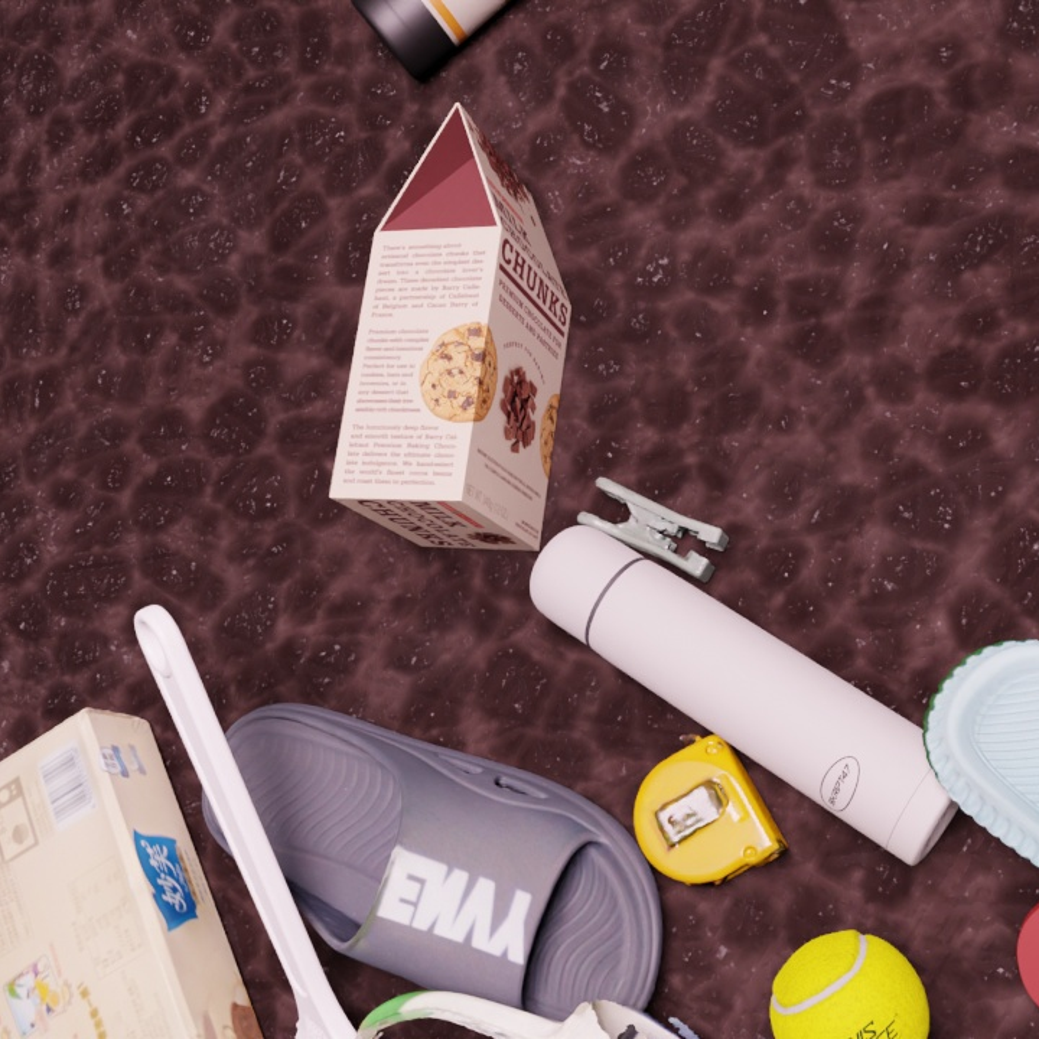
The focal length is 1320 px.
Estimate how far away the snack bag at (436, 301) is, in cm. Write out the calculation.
Edges: (464, 107), (405, 538)
Real span across the line of sight ≈ 22.3 cm
Span in pixels = √((464 - 405)² + (538 - 107)²) = 435 px
Distance = focal length × real span / span in pixels = 1320 × 22.3 / 435 = 67.7 cm
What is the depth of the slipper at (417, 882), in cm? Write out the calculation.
Edges: (249, 792), (664, 926)
Real span across the line of sight ≈ 20.6 cm
Span in pixels = √((664 - 249)² + (926 - 792)²) = 436 px
Distance = focal length × real span / span in pixels = 1320 × 20.6 / 436 = 62.4 cm
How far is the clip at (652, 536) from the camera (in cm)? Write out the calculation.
Edges: (595, 483), (727, 547)
Real span across the line of sight ≈ 7.3 cm
Span in pixels = √((727 - 595)² + (547 - 483)²) = 147 px
Distance = focal length × real span / span in pixels = 1320 × 7.3 / 147 = 65.6 cm
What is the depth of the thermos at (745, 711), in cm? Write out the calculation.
Edges: (542, 546), (950, 822)
Real span across the line of sight ≈ 22.7 cm
Span in pixels = √((950 - 542)² + (822 - 546)²) = 493 px
Distance = focal length × real span / span in pixels = 1320 × 22.7 / 493 = 60.8 cm
